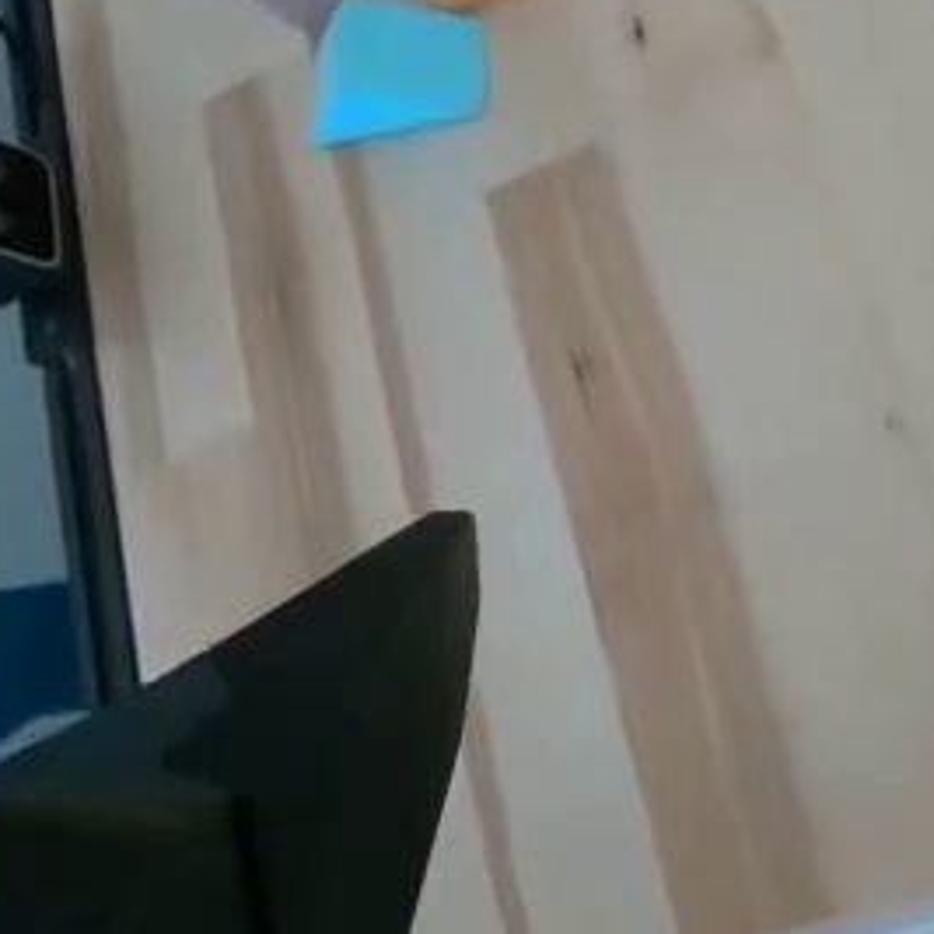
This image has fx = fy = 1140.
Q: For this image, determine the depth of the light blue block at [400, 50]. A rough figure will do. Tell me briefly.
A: Estimated at 32 centimetres.
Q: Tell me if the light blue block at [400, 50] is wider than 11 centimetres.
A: nope
